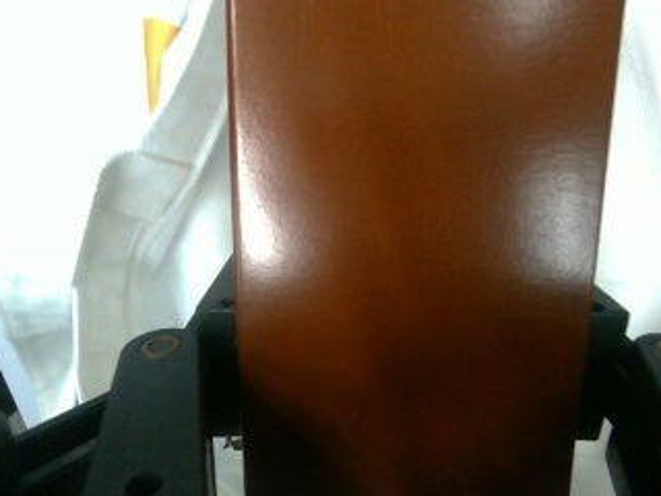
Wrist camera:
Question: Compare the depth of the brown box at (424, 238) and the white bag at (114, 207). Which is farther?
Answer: Ranking the brown box at (424, 238) and the white bag at (114, 207) by depth, the farther comes out as the white bag.

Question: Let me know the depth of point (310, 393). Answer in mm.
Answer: Along the camera's viewing axis, point (310, 393) is 72 millimetres out.

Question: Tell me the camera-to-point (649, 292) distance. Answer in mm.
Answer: Point (649, 292) lies at roughly 197 millimetres from the camera.

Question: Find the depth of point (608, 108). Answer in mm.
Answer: The range from the camera to point (608, 108) is 62 millimetres.

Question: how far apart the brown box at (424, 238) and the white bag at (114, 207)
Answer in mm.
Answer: Taking depth into account, the brown box at (424, 238) and the white bag at (114, 207) are 120 millimetres apart.

